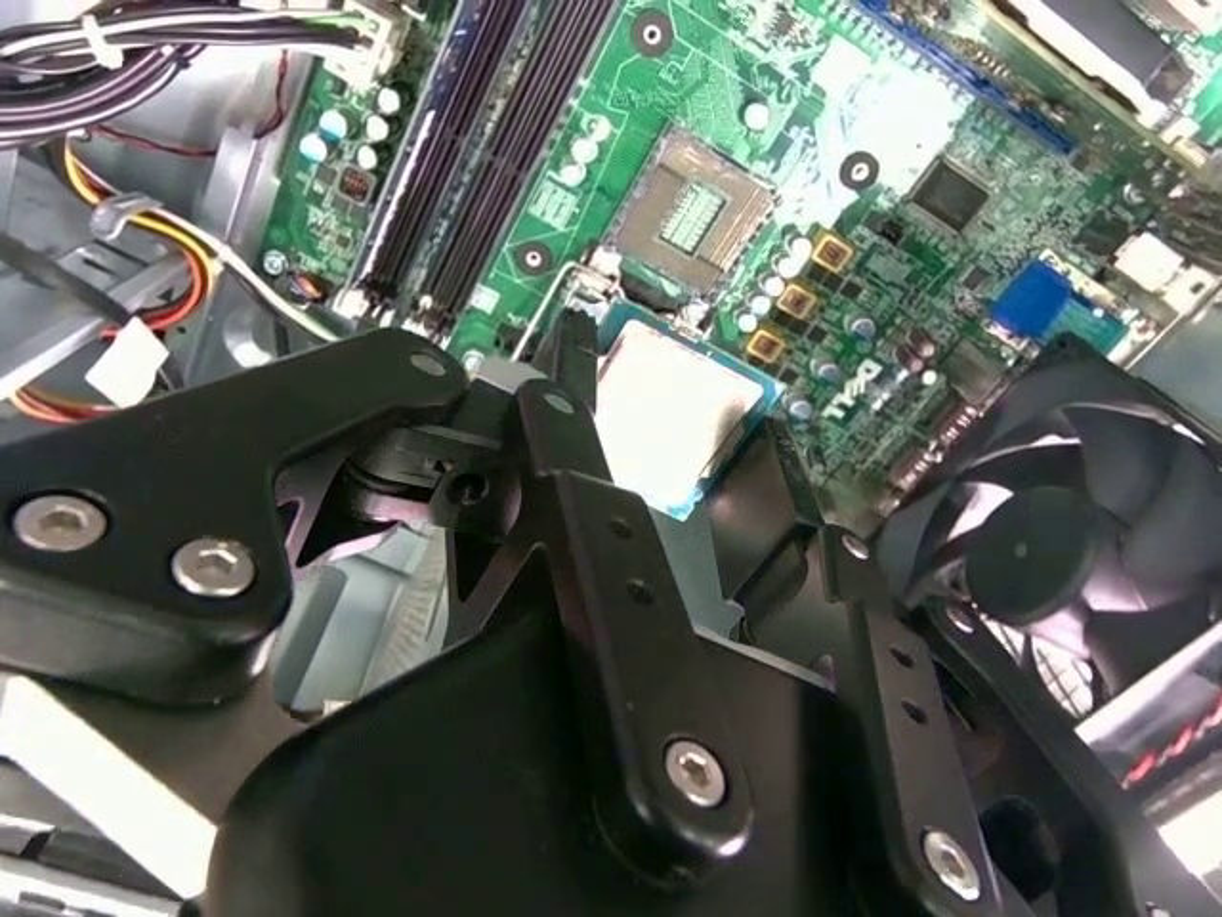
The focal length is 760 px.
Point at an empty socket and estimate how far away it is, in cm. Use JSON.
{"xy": [686, 201], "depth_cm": 23.5}
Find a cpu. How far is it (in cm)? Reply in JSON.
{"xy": [671, 409], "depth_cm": 14.8}
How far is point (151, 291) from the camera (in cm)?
21.0
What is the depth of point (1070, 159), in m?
0.227
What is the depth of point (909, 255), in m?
0.245
